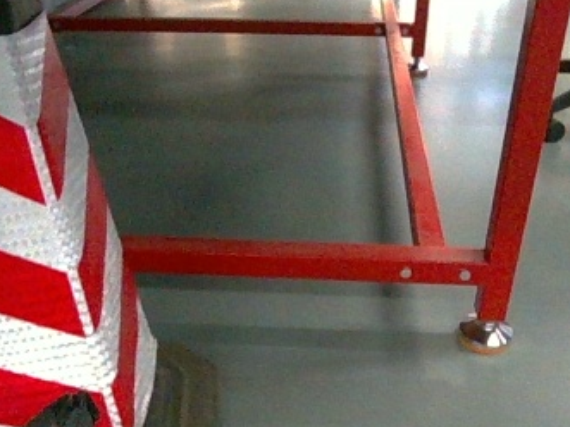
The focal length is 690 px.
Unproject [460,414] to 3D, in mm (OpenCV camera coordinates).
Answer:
(230, 264, 887)

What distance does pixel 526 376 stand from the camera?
94.7 cm

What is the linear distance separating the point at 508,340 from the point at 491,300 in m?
0.082

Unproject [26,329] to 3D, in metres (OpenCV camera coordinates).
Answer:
(-0.238, 0.108, 0.636)

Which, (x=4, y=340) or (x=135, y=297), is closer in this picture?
(x=4, y=340)

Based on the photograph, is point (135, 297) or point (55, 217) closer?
point (55, 217)

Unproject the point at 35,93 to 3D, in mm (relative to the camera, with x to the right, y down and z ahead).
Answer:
(-206, -98, 582)

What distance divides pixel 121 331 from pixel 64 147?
20.7 centimetres

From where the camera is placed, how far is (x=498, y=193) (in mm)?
907

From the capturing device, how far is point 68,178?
631 millimetres

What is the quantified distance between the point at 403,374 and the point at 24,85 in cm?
63.0

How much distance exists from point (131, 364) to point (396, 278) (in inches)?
15.54

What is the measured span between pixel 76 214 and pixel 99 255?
0.064 meters

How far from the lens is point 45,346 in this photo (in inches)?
25.35

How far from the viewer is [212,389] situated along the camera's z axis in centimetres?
89.4

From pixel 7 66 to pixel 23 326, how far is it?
23.4 centimetres

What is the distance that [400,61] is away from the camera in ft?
5.878

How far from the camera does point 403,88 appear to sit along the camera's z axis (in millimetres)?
1608

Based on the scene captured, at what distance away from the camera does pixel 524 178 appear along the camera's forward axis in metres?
0.871

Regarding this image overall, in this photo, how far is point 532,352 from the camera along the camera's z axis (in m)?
0.992
